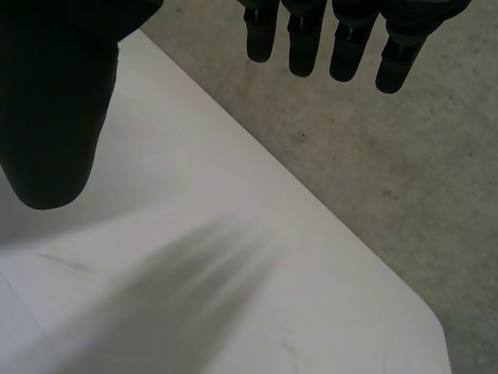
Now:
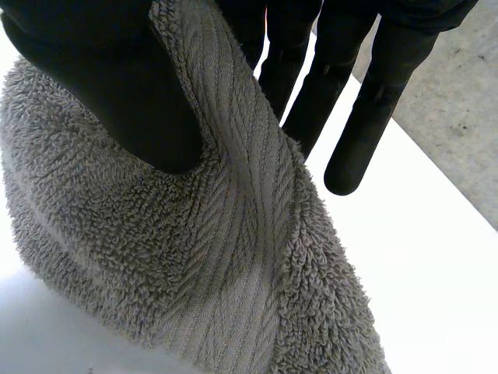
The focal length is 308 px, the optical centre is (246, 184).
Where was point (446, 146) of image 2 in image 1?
[292, 152]
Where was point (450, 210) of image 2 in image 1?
[292, 208]
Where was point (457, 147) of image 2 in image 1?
[300, 153]
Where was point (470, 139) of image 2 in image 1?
[308, 145]
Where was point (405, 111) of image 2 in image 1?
[258, 124]
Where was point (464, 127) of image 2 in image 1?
[303, 135]
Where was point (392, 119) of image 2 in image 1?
[248, 133]
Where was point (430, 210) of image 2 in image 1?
[267, 211]
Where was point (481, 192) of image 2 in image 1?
[324, 189]
